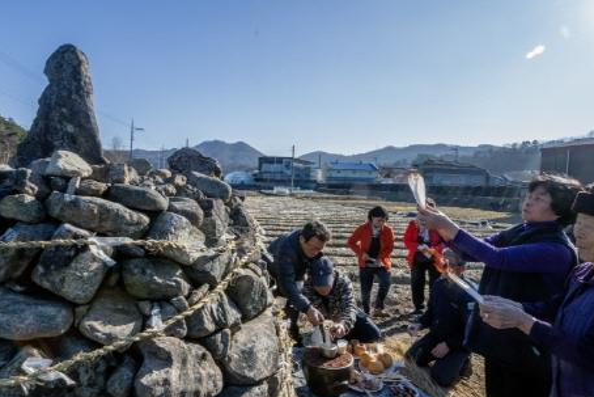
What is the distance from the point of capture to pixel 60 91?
4297mm

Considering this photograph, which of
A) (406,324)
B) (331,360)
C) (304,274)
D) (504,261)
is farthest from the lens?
(406,324)

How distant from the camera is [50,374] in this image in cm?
231

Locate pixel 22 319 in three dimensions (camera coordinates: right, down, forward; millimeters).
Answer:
(-1486, 656, 2417)

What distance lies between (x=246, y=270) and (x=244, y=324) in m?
0.42

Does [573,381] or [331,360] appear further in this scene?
[331,360]

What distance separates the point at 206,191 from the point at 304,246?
5.69ft

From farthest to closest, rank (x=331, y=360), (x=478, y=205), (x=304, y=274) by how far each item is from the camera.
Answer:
(x=478, y=205) > (x=304, y=274) > (x=331, y=360)

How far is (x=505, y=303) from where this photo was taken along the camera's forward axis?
7.93 ft

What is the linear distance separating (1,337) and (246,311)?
61.9 inches

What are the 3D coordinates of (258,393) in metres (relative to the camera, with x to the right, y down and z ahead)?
(-0.27, 1.37, 3.06)

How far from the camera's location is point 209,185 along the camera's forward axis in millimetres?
4173

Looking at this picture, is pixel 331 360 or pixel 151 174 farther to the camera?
pixel 331 360

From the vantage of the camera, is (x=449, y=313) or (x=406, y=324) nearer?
(x=449, y=313)

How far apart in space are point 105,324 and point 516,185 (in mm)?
43536

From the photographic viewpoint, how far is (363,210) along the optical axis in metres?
30.8

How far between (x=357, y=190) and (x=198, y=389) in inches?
2050

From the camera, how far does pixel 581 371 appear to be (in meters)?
2.23

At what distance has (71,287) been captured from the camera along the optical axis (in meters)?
2.55

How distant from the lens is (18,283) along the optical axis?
2.57 m

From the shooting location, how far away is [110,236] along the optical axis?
2.79m

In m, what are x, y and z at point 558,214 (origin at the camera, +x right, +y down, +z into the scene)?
(1.97, 0.12, 3.22)

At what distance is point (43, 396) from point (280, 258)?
3255 millimetres
